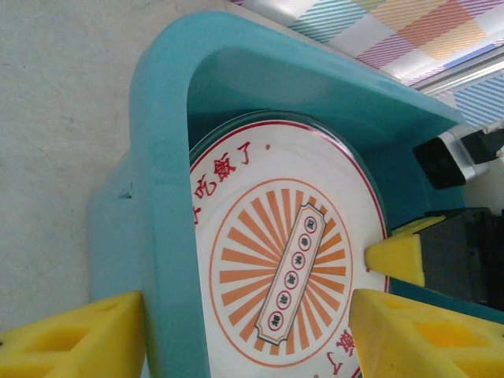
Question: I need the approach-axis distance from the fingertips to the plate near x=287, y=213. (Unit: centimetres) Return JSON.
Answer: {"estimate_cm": 9.6}

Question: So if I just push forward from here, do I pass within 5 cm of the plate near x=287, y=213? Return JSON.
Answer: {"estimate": true}

